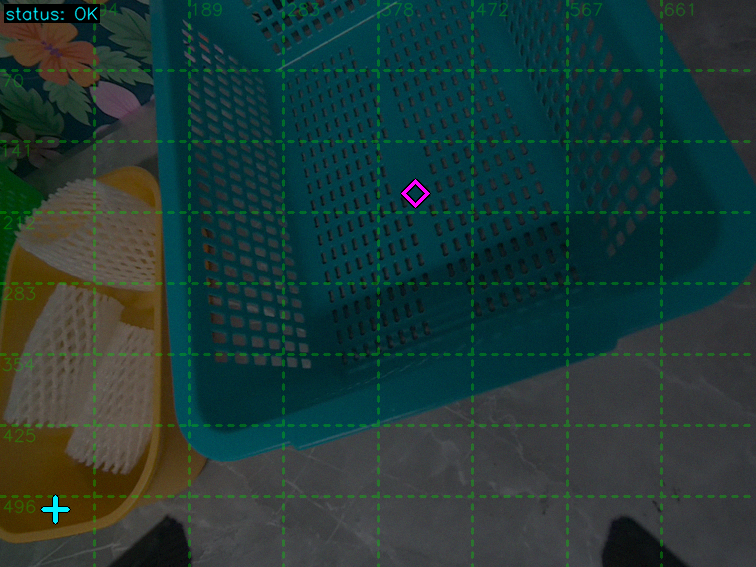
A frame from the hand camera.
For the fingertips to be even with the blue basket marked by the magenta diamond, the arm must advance 25.2 cm.
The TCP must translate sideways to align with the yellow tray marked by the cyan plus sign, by 24.7 cm left.
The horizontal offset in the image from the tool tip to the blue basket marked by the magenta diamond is 2.1 cm right.
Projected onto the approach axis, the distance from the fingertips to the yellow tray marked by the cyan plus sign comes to 15.2 cm.
